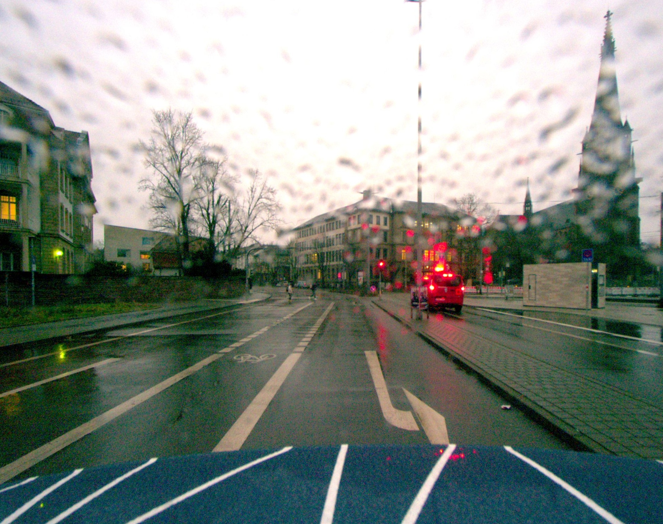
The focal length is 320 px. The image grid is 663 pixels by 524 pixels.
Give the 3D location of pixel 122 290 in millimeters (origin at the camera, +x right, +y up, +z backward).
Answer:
(-16559, -2329, -26112)

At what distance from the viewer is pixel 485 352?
21.8 ft

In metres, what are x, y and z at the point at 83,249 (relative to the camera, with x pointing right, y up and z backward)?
(-32.14, 1.47, -43.41)

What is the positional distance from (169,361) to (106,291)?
22.4 meters

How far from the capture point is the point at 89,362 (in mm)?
7459

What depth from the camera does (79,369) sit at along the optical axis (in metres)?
6.80

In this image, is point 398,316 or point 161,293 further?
point 161,293

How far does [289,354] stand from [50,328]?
1047 cm

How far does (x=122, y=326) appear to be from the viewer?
513 inches

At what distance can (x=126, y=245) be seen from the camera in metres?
80.3

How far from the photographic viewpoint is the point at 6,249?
3140 cm

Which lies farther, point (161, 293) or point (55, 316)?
point (161, 293)

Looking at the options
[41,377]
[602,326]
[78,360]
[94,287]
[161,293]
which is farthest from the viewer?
[161,293]

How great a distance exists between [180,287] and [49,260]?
45.3ft

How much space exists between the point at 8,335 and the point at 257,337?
8229 millimetres

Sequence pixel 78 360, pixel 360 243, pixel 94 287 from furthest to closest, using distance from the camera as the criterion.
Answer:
pixel 360 243 → pixel 94 287 → pixel 78 360

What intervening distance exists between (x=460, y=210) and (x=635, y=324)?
5875cm

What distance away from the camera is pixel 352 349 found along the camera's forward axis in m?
7.92

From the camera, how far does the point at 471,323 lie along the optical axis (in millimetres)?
12655

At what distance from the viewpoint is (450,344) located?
300 inches

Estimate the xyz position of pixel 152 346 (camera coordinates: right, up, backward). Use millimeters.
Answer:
(-5074, -2446, -9200)

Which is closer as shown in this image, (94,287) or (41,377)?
(41,377)

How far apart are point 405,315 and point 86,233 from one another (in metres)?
53.2
